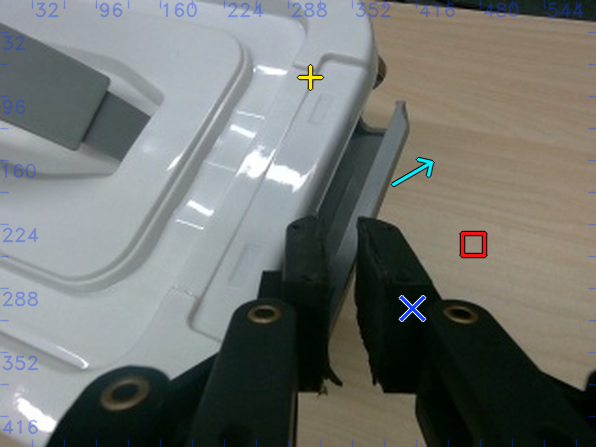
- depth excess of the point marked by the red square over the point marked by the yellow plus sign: 9.4 cm.
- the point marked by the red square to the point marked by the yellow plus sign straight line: 15.0 cm.
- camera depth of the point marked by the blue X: 7.3 cm.
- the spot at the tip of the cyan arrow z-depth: 26.4 cm.
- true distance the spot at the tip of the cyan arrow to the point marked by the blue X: 21.0 cm.
